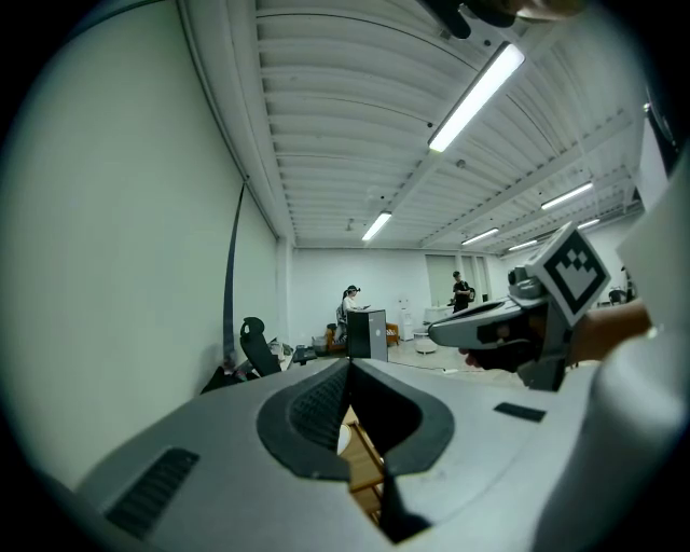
The picture puts the spot at 352,315 at a depth of 2.24 metres.
The estimated depth of the spot at 313,248 from the camera is 4.42 metres.
The spot at 349,276 has a depth from the camera of 4.45 metres.
The spot at 329,240 lies at roughly 4.42 metres from the camera.
